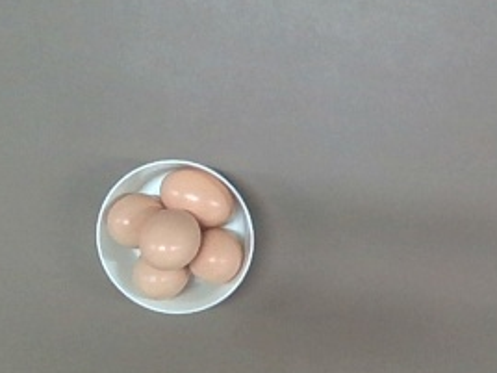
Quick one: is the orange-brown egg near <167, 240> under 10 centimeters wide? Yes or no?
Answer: Yes.
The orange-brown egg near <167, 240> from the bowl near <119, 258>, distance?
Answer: 5.8 centimeters.
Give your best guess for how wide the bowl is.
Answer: 11.9 centimeters.
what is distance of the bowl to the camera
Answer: 55.4 centimeters.
